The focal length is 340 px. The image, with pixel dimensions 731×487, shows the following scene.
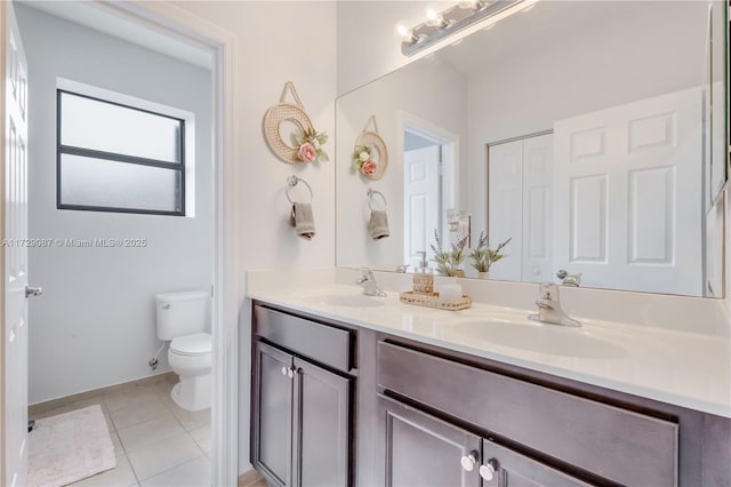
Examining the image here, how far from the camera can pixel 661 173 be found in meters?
0.97

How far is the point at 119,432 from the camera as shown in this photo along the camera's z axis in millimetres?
1922

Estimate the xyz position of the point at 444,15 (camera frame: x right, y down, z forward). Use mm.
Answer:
(337, -968, 1429)

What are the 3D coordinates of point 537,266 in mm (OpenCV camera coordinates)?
(624, 85, 1221)

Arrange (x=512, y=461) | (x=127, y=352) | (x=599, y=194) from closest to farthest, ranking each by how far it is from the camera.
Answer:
(x=512, y=461) < (x=599, y=194) < (x=127, y=352)

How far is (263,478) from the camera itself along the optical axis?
1538 millimetres

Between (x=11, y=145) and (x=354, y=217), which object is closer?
(x=11, y=145)

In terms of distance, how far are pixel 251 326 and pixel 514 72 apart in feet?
5.04

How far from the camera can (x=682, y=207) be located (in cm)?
94

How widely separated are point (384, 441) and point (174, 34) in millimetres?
1727

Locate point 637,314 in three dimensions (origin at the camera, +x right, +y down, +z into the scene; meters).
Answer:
(0.80, 0.21, 0.99)

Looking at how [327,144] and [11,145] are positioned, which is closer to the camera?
[11,145]

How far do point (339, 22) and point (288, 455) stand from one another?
2.19 metres

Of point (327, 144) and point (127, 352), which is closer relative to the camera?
point (327, 144)

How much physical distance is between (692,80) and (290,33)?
5.43 feet

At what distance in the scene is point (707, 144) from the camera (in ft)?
2.93

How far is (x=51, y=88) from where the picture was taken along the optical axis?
211 cm

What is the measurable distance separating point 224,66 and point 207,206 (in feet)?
5.08

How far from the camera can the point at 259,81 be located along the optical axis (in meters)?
1.62

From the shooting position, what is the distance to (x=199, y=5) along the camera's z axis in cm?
142

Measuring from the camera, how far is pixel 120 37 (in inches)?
92.3

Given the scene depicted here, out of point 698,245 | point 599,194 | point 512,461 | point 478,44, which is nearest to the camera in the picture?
point 512,461

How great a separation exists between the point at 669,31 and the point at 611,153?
36 cm
